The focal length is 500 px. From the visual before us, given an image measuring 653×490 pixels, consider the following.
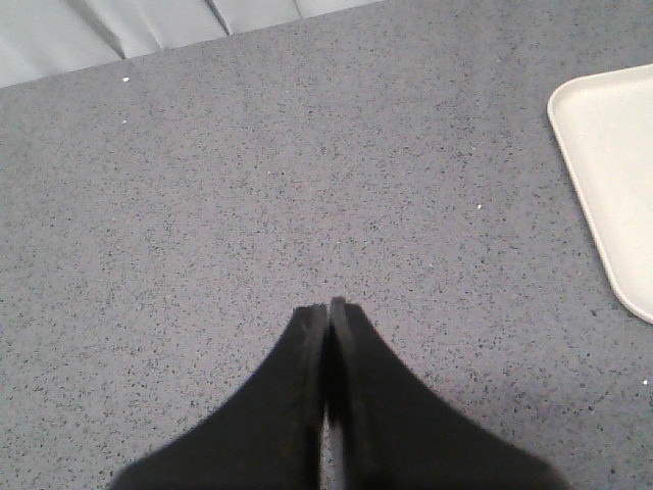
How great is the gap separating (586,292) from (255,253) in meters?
0.245

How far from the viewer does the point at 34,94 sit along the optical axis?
639mm

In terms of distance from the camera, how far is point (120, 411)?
364 mm

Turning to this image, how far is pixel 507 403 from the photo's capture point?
30.5 centimetres

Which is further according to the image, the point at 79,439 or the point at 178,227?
the point at 178,227

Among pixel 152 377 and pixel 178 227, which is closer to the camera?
pixel 152 377

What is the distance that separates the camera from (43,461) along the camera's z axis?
35.7 cm

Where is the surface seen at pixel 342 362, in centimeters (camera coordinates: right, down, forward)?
(0.3, 2.7, 9.7)

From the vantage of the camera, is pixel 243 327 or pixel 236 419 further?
pixel 243 327

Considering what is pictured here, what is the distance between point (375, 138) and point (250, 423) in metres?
0.402

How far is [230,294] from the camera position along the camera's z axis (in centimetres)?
39.8

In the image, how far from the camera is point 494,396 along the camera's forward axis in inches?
12.18

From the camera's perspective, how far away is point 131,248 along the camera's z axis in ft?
1.479

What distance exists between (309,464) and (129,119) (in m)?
0.555

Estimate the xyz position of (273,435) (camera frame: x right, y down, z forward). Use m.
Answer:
(-0.007, 0.029, 0.068)

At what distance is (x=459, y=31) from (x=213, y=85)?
0.878 feet

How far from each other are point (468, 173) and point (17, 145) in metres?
0.507

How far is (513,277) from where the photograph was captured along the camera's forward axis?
1.145 ft

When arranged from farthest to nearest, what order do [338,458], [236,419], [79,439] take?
[79,439] > [338,458] > [236,419]

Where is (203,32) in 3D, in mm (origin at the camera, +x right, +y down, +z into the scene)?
(-148, -227, 602)

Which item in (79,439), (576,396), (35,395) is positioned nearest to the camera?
(576,396)

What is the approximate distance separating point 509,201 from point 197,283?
256 mm

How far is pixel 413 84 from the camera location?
483 mm
